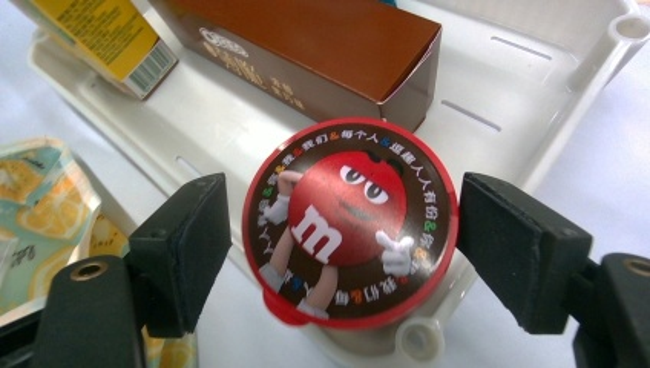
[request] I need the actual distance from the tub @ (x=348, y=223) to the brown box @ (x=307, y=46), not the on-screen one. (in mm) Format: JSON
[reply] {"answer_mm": 100}
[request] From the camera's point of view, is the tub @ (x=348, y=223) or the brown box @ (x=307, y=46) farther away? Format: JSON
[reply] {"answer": "brown box"}
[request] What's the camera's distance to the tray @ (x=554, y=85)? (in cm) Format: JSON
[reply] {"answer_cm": 17.9}
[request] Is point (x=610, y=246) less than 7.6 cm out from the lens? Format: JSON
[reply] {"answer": false}
